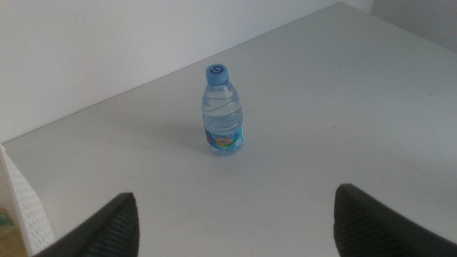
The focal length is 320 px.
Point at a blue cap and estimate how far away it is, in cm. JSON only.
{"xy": [216, 71], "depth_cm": 44.6}
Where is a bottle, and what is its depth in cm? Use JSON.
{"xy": [221, 106], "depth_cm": 47.4}
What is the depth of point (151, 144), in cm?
59.0
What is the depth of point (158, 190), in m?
0.517
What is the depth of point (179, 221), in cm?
47.5
